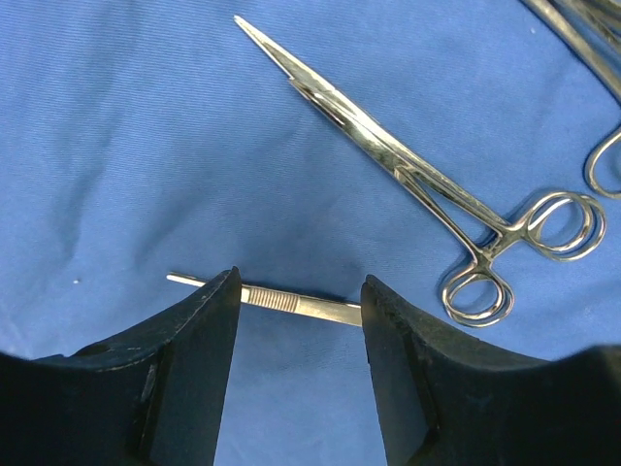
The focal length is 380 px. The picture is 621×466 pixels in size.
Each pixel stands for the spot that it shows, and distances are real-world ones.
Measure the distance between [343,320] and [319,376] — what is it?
38 mm

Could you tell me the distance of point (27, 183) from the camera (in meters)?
0.133

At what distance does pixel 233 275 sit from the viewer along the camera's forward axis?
144 mm

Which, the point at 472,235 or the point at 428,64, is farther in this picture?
the point at 472,235

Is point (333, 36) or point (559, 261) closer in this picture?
point (333, 36)

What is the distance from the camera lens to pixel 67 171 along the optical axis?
0.131 meters

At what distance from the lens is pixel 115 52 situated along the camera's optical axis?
113mm

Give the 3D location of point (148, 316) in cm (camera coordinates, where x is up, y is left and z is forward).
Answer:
(-3.5, 6.7, 16.5)

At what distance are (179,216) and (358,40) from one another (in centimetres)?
8.6

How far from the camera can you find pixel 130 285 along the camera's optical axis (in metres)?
0.157

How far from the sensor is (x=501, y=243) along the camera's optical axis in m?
0.148

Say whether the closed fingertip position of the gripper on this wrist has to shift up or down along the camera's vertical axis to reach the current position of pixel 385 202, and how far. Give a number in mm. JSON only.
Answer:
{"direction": "up", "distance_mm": 31}

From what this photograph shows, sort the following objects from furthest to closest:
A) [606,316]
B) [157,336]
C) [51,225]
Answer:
[606,316]
[51,225]
[157,336]

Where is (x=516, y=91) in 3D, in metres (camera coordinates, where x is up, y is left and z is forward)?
(0.047, -0.070, 0.123)

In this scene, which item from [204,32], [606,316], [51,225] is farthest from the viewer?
[606,316]

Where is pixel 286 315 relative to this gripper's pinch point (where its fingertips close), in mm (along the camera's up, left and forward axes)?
(-16, 5, 18)

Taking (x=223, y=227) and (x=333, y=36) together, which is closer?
(x=333, y=36)

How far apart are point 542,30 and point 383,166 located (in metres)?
0.062

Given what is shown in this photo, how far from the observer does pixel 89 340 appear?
6.72 inches

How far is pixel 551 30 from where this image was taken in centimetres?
11.5

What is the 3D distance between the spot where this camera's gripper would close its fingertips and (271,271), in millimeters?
14

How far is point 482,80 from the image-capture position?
12.1cm

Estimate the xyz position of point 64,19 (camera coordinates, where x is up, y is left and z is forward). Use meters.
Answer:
(0.062, 0.069, 0.108)

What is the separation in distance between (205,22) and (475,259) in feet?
0.422

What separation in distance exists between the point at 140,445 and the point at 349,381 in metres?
0.138

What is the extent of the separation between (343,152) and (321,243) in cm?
3.7

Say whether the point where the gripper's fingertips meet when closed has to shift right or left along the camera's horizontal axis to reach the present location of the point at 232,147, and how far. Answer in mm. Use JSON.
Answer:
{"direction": "left", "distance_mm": 22}
